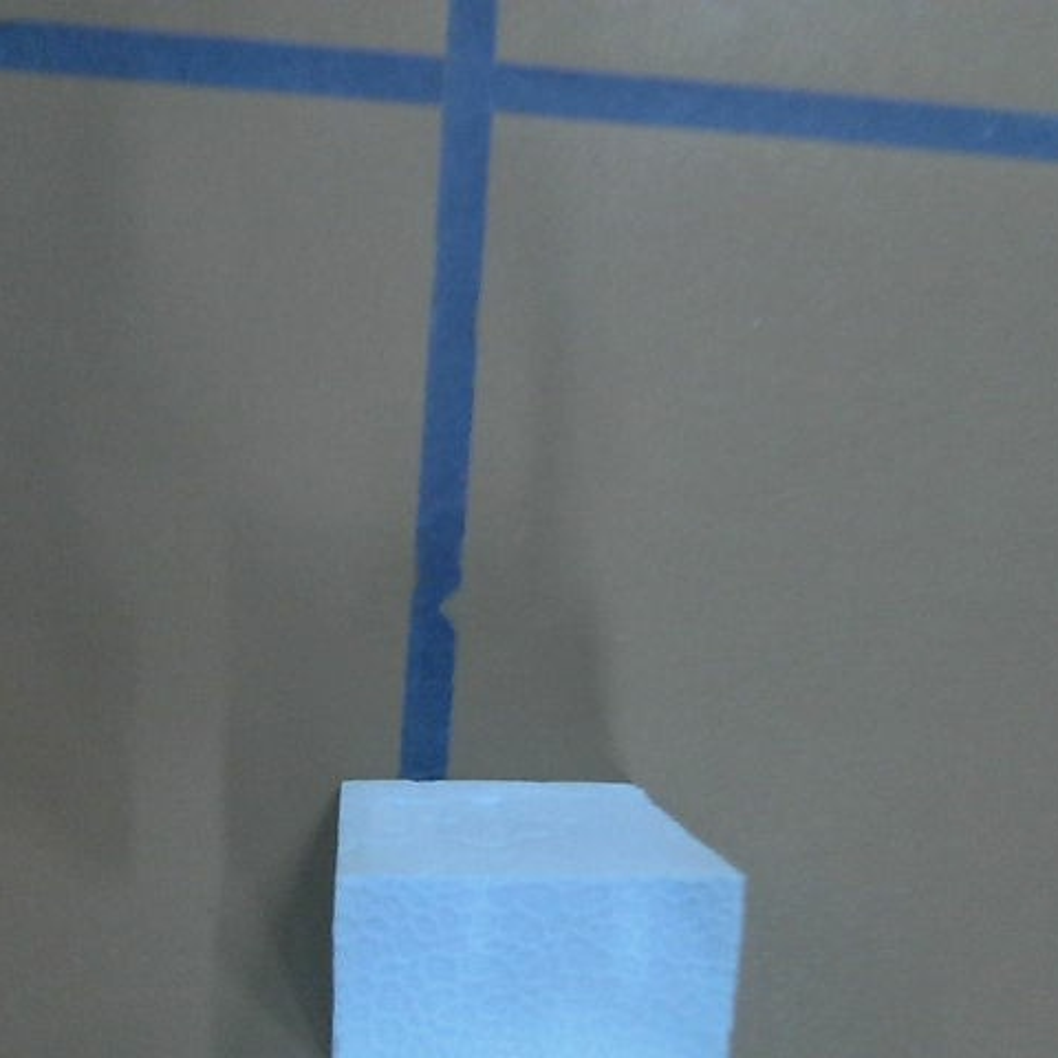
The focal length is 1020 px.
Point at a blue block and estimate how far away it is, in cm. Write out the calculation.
Position in the image: (525, 920)
Edge pixels: (336, 919), (741, 919)
Apparent span = 741 - 336 = 405 px
Physical span ≈ 6.0 cm
Distance from the camera = focal length * physical span / apparent span = 1020 * 6.0 / 405 = 15.1 cm
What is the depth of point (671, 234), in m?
0.212
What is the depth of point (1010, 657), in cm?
21.7
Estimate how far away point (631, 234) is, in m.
0.211
